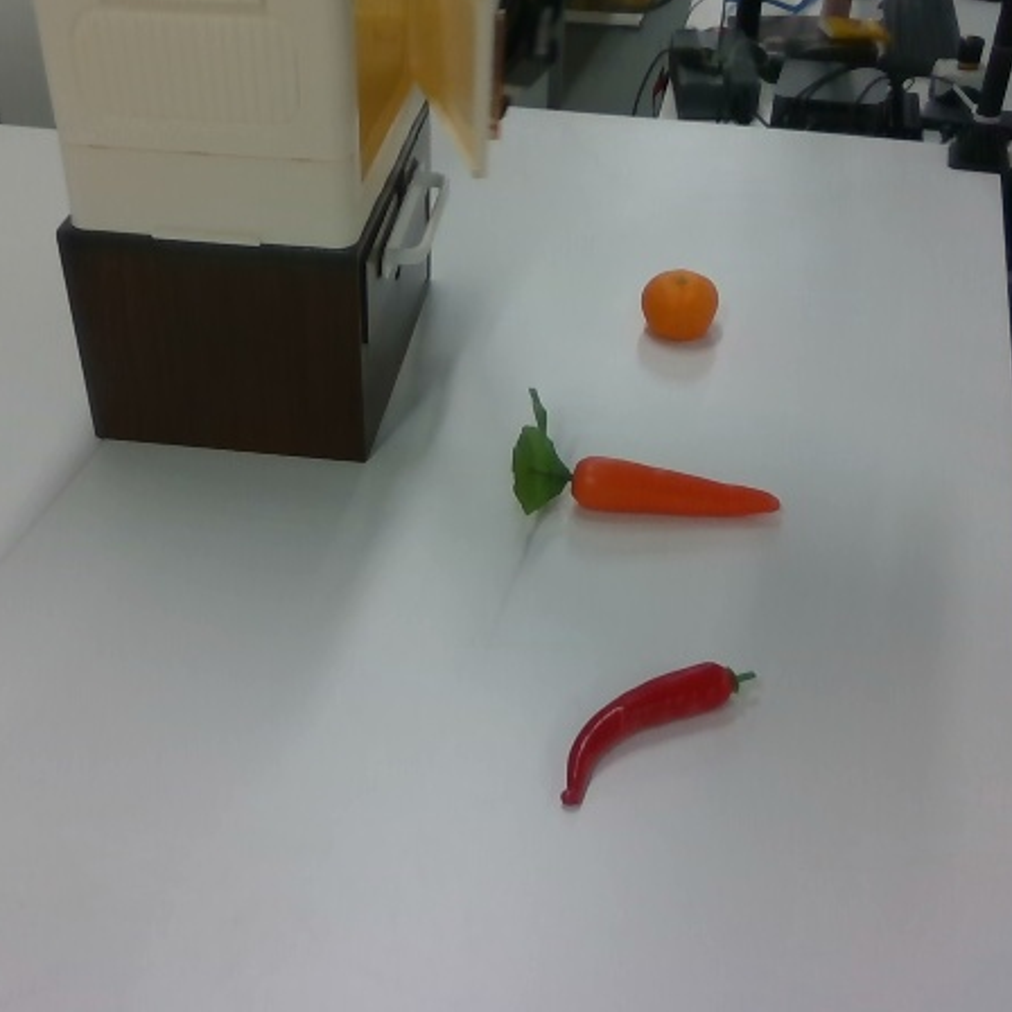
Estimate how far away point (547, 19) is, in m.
1.05
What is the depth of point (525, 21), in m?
1.07
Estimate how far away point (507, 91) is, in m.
1.12
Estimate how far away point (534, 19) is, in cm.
105.0
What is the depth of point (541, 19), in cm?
105.0
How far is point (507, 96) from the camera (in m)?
1.12
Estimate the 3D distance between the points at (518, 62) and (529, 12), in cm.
3.8
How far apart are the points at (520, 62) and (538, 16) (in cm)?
3.5
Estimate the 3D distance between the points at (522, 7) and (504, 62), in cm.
4.9
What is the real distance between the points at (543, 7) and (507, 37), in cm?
4.9
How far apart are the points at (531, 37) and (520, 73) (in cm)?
3.1
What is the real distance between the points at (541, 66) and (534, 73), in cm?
1.4
